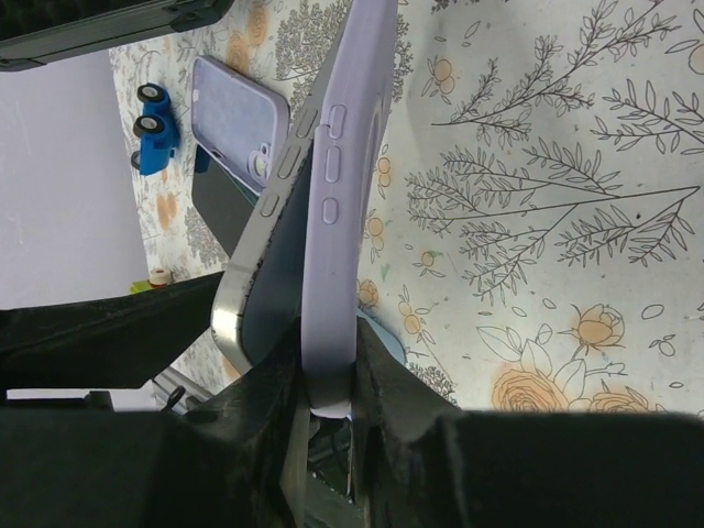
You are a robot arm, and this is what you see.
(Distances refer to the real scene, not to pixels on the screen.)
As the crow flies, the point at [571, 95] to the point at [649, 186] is 4 centimetres.
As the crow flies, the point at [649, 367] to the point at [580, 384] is 3 centimetres.
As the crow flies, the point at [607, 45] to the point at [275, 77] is 23 centimetres.
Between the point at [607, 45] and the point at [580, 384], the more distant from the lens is the point at [580, 384].
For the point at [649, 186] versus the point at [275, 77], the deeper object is the point at [275, 77].
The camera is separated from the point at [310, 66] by 30 centimetres.
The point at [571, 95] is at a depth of 18 centimetres.
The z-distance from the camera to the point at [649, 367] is 18 centimetres.
